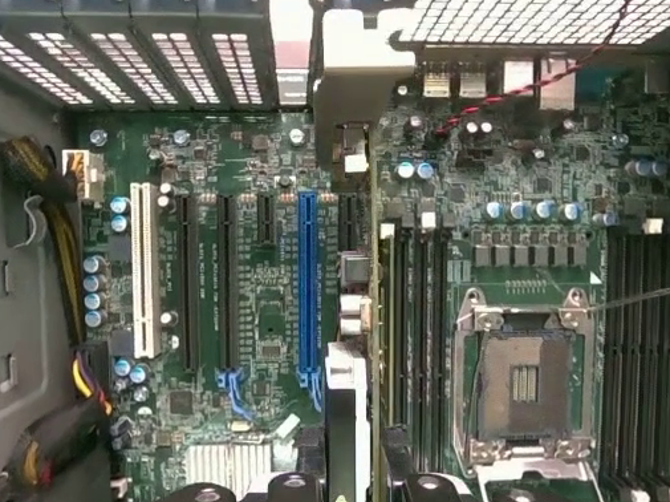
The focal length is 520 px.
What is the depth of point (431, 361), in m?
0.276
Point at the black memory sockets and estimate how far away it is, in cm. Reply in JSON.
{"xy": [417, 319], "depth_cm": 27.3}
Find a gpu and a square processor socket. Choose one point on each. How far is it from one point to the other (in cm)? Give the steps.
Gpu: at (348, 417), depth ≈ 13.8 cm
Square processor socket: at (522, 385), depth ≈ 27.9 cm
Offset in the image plane ≈ 10.3 cm
Depth offset = 27.9 - 13.8 = 14.1 cm
Straight-line distance = sqrt(offset in the image plane^2 + depth offset^2) = sqrt(10.3^2 + 14.1^2) = 17.5 cm
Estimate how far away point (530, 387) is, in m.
0.279
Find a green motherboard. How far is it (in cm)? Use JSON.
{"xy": [255, 343], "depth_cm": 27.3}
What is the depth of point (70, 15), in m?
0.157
